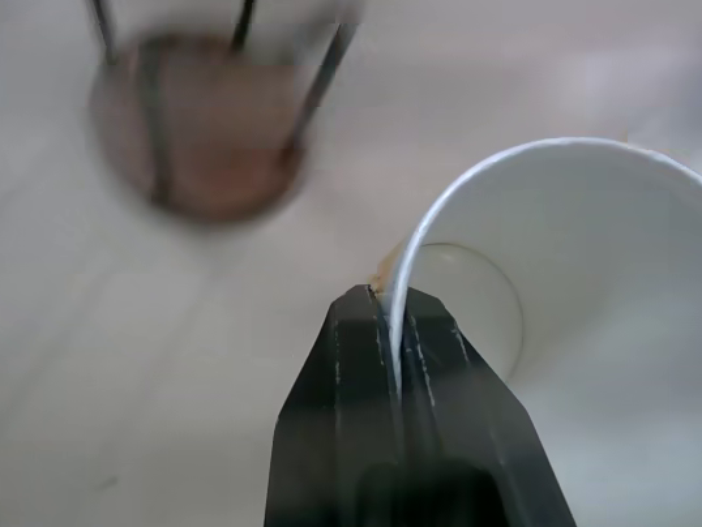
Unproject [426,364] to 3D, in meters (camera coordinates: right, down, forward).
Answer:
(0.010, 0.013, 0.067)

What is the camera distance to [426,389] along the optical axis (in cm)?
6.4

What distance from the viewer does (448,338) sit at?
0.232ft

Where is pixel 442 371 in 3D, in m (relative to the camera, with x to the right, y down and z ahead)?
(0.012, 0.014, 0.066)

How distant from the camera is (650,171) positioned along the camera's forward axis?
0.080 meters

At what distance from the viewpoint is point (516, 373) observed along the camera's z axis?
0.464ft

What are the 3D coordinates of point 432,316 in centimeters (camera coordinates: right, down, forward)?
(1.2, 0.8, 7.4)

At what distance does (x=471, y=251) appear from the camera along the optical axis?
0.135 metres

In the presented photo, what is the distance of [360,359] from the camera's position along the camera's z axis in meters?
0.067

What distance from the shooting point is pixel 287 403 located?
6.5cm

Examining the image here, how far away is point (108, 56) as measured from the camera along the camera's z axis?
249 millimetres

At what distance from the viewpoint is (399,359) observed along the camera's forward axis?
7.1 centimetres
